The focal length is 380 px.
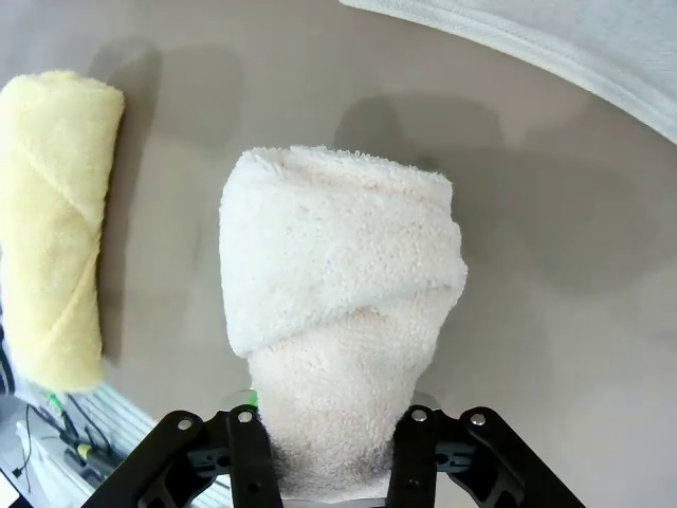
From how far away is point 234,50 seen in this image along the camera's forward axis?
165 millimetres

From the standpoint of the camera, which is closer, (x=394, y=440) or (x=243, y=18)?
(x=394, y=440)

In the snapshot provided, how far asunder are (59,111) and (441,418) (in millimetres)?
215

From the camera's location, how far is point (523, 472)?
2.94 inches

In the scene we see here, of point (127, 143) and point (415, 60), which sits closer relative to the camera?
point (415, 60)

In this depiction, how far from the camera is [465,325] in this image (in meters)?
0.17

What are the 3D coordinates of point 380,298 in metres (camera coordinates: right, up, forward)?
(0.010, -0.009, 0.091)

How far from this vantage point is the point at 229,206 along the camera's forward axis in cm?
9.9

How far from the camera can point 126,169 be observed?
0.682ft

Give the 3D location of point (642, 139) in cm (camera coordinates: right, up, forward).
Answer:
(12.9, 5.2, 12.1)

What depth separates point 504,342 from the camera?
6.63 inches

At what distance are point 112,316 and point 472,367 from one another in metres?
0.25

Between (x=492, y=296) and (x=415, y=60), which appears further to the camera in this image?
(x=492, y=296)

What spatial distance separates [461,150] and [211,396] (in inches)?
8.57

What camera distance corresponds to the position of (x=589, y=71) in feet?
0.39

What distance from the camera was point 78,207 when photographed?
178mm

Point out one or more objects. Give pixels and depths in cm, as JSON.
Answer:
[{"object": "pink towel", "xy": [340, 274], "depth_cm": 8.9}]

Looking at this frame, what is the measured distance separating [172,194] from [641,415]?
0.29m
